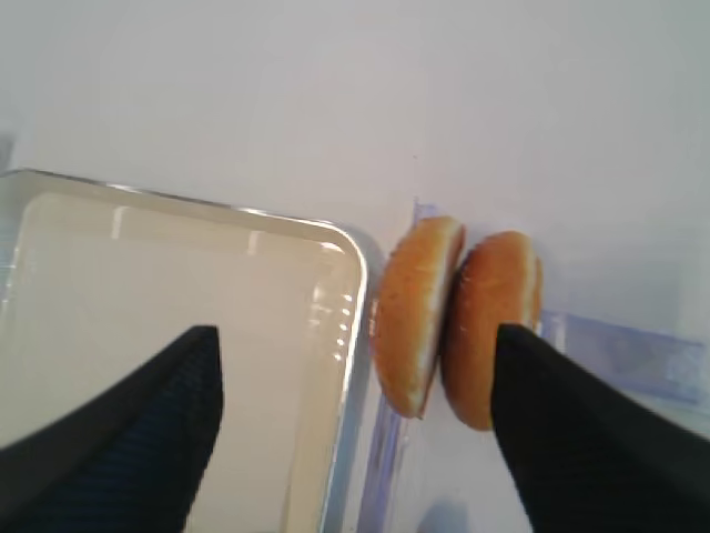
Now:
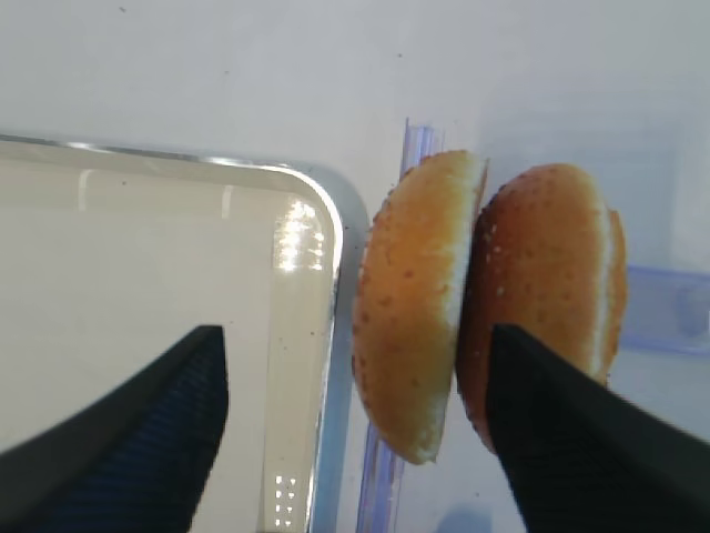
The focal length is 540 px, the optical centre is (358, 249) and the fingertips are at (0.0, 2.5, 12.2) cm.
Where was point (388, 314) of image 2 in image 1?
[394, 303]
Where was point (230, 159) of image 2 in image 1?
[265, 211]
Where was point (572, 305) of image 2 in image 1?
[509, 311]
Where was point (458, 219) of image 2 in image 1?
[440, 251]
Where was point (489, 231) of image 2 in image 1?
[463, 269]
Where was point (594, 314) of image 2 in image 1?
[521, 317]
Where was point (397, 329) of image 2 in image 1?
[400, 311]
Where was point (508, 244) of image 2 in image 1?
[473, 275]
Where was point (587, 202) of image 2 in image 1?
[521, 251]
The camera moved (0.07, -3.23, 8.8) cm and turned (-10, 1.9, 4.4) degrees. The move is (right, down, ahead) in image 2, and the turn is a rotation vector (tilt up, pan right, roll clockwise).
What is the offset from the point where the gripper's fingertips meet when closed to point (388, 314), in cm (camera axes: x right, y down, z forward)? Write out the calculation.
Match in image 1: (394, 303)
Lens distortion: small
Corrected for the turn = (394, 303) rotated by (10, -1.9, -4.4) degrees = (376, 206)
Shift in y = 206 − 314 = -108 px
Pixels from centre = 206 − 249 = -43 px
Depth = (focal length × move down − pixels from centre × move ahead) ÷ shift = (540 × (-3.23) − (-43) × 8.8) ÷ (-108) = (-1744.2 − (-378.4)) ÷ (-108) = -1365.8 ÷ (-108) = 12.6 cm
Right of the camera = (x − centre x) × depth ÷ focal length = (388 − 358) × 12.6 ÷ 540 = 0.7 cm
Down from the camera = (y − centre y) × depth ÷ focal length = (314 − 249) × 12.6 ÷ 540 = 1.5 cm
Offset = (right, down, depth) − fingertips = (0.7, 1.5, 12.6) − (0.0, 2.5, 12.2) = (0.7, -1.0, 0.4) cm
If I closed now, would that point be between the fingertips? maybe
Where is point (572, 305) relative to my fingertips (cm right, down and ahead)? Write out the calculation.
Match in image 1: (509, 311)
Lens distortion: small
Corrected for the turn = (509, 311) rotated by (10, -1.9, -4.4) degrees = (490, 205)
Shift in y = 205 − 305 = -100 px
Pixels from centre = 205 − 249 = -44 px
Depth = (focal length × move down − pixels from centre × move ahead) ÷ shift = (540 × (-3.23) − (-44) × 8.8) ÷ (-100) = (-1744.2 − (-387.2)) ÷ (-100) = -1357 ÷ (-100) = 13.6 cm
Right of the camera = (x − centre x) × depth ÷ focal length = (572 − 358) × 13.6 ÷ 540 = 5.4 cm
Down from the camera = (y − centre y) × depth ÷ focal length = (305 − 249) × 13.6 ÷ 540 = 1.4 cm
Offset = (right, down, depth) − fingertips = (5.4, 1.4, 13.6) − (0.0, 2.5, 12.2) = (5.4, -1.1, 1.4) cm
If I closed now, would that point be between the fingertips? no
